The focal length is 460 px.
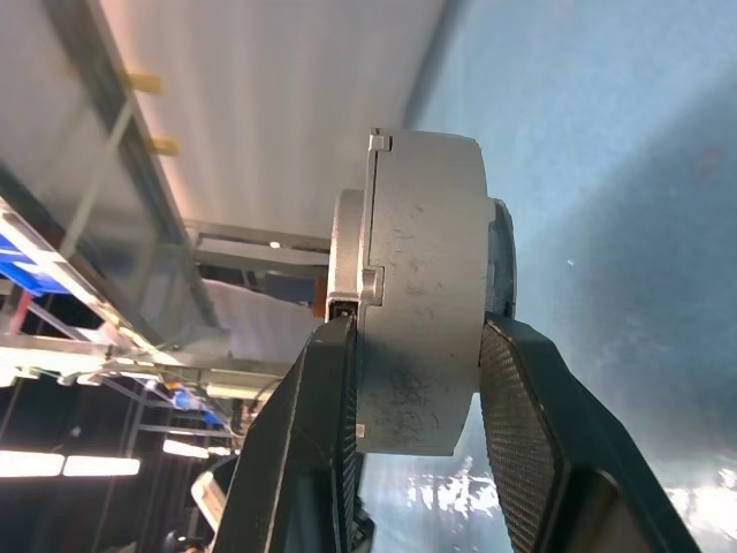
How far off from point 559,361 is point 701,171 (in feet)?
0.379

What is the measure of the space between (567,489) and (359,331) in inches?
1.76

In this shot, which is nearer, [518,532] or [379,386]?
[518,532]

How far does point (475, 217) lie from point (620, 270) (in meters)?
0.110

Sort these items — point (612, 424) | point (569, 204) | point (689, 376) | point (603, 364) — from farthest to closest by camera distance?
point (569, 204) → point (603, 364) → point (689, 376) → point (612, 424)

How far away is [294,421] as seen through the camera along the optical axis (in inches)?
2.61

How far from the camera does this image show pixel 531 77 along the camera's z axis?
11.14 inches

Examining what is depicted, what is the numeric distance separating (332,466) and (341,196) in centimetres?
7.0

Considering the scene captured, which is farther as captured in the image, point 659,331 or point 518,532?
point 659,331

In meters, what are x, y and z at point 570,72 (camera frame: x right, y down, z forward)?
(0.109, -0.108, 0.236)

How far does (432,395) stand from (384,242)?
0.034m

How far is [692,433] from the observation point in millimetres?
133

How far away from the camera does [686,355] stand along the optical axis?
0.139m

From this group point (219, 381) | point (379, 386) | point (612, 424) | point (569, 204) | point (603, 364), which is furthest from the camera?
point (219, 381)

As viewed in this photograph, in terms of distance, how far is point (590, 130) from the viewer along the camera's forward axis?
0.689ft

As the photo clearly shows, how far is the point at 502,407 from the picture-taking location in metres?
0.079

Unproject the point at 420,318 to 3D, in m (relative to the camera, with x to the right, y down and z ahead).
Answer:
(0.012, 0.008, 0.090)

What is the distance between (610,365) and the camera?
0.554 feet

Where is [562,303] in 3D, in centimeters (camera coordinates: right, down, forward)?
(9.1, 1.2, 20.7)

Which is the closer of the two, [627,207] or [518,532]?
[518,532]

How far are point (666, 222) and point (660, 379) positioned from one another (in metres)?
0.053

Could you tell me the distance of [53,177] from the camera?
53.1 cm

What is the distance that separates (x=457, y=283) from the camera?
0.090 m
